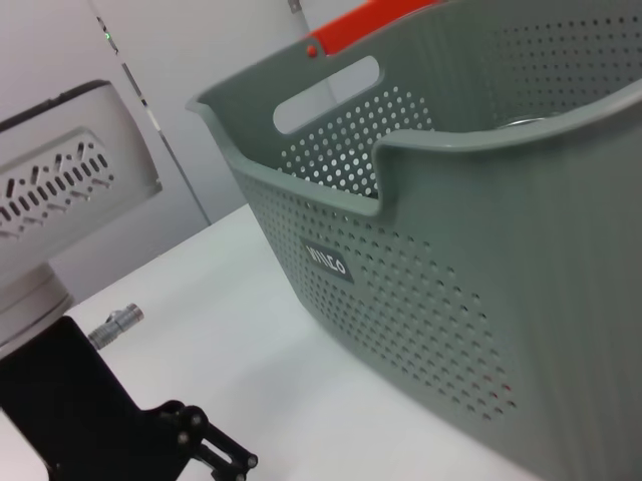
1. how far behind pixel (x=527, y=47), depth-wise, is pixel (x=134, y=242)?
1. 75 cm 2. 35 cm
2
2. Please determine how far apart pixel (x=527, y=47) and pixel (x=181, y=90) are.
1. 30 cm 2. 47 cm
2
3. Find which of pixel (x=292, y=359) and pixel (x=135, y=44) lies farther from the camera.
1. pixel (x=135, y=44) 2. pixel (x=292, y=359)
1
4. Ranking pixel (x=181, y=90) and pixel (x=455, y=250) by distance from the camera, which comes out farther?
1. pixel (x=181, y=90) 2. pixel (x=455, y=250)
1
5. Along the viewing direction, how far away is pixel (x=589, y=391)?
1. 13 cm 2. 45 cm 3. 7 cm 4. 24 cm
4
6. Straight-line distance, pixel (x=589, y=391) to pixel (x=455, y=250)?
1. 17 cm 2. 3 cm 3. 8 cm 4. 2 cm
3
